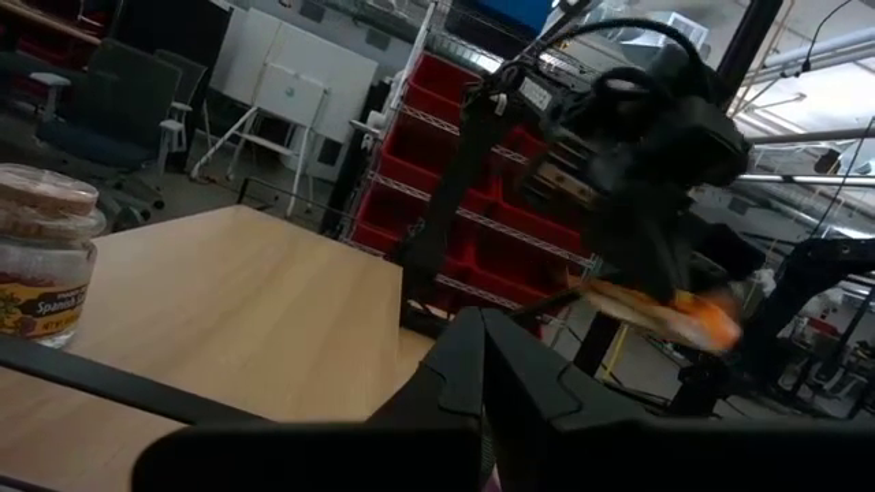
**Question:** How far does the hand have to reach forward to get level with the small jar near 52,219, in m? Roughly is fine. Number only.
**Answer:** 0.05

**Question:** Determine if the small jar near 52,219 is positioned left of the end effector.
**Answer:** yes

